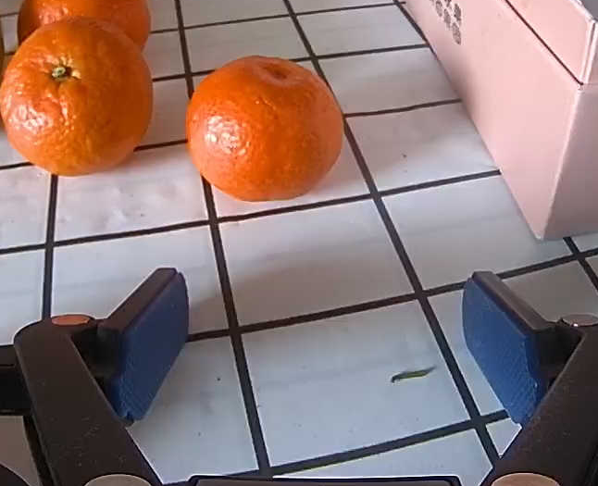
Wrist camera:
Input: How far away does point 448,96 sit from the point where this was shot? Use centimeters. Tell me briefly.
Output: The camera sees point 448,96 at a depth of 23.8 centimeters.
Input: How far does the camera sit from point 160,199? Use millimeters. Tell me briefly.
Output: Point 160,199 appears at a camera distance of 203 millimeters.
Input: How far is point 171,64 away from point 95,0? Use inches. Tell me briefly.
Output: Point 171,64 and point 95,0 sit about 1.9 inches from each other.
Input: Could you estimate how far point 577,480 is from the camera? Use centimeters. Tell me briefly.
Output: The z-distance from the camera to point 577,480 is 6.7 centimeters.
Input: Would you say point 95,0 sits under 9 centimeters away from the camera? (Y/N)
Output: N.
